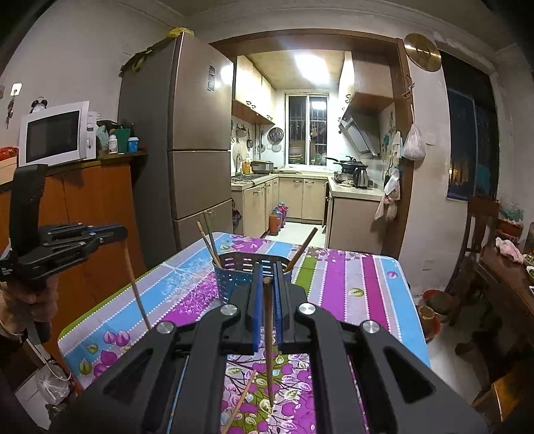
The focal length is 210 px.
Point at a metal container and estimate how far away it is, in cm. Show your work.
Location: (260, 166)
Opposite edges: (251, 166), (273, 167)
Size in the image = sqrt((273 - 251)**2 + (167 - 166)**2) = 22 px
True size ~ 35.4 cm
Distance = focal length * true size / size in the image = 210 * 35.4 / 22 = 337.9 cm
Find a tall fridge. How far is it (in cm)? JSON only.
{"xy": [175, 98], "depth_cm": 80.3}
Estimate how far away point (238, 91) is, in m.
1.825
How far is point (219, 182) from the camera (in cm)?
130.5
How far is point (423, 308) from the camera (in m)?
1.029
